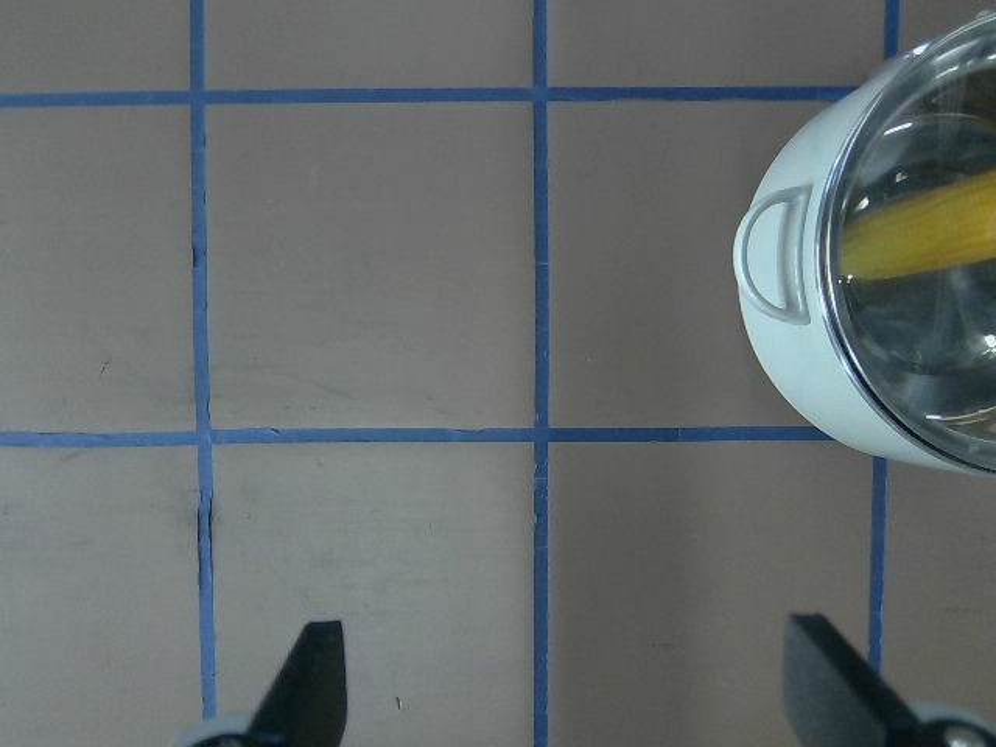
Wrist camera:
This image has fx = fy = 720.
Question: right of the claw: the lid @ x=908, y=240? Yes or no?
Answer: Yes.

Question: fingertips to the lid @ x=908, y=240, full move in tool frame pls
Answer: Right: 22.3 cm, up: 10.8 cm and forward: 26.9 cm.

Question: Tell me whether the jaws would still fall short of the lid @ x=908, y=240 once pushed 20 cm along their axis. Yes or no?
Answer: Yes.

